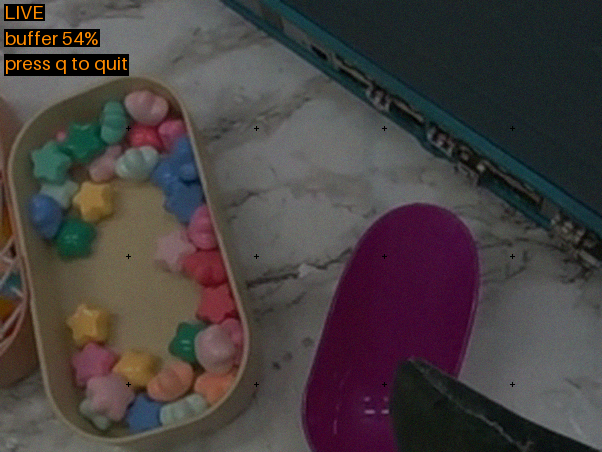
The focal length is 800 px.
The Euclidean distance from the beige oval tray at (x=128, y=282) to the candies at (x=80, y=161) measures 0.07 meters.
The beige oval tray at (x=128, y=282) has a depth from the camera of 0.41 meters.
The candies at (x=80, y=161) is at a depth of 0.43 meters.
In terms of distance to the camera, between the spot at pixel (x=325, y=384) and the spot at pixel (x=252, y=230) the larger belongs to the spot at pixel (x=252, y=230).
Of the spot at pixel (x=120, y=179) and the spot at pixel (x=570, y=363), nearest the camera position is the spot at pixel (x=570, y=363).
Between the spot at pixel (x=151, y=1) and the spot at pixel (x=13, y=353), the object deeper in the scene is the spot at pixel (x=151, y=1).
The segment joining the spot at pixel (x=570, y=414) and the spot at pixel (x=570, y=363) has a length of 0.02 meters.
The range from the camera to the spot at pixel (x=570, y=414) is 0.36 meters.
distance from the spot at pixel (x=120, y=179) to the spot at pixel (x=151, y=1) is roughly 0.12 meters
